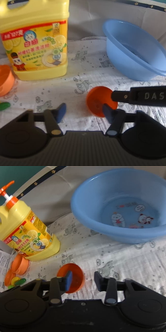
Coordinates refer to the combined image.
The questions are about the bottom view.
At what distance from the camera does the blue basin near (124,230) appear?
It's 12.3 centimetres away.
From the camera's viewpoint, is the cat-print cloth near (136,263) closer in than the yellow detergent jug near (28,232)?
yes
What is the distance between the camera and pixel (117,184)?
Depth: 24.7 centimetres.
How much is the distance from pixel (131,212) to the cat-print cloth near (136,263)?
About 15.7 centimetres apart.
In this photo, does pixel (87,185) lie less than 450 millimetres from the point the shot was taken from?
yes
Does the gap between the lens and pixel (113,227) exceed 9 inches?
no
